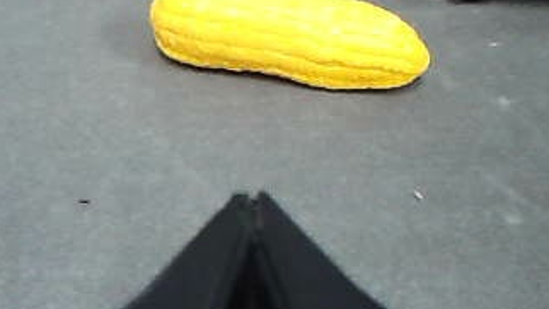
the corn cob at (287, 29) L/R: Right
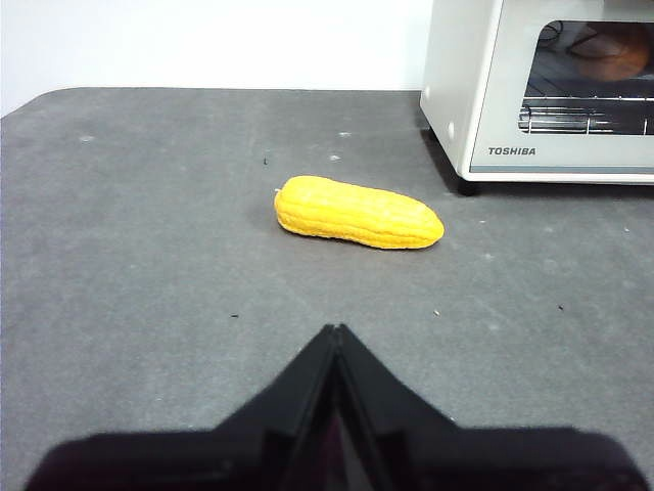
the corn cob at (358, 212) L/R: Right
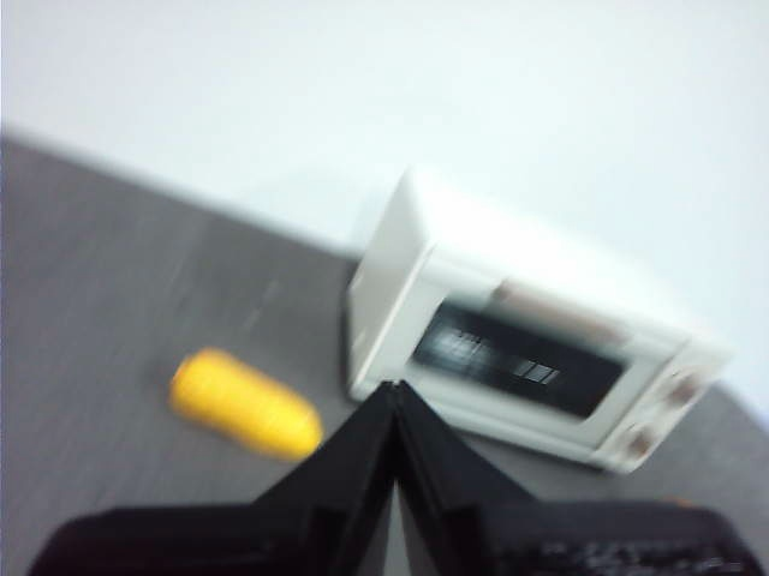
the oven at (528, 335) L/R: Right
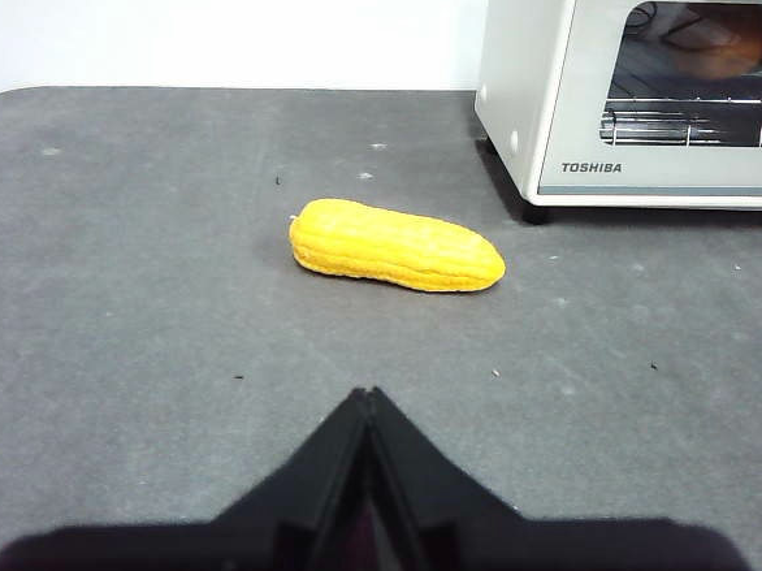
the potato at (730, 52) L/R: Right
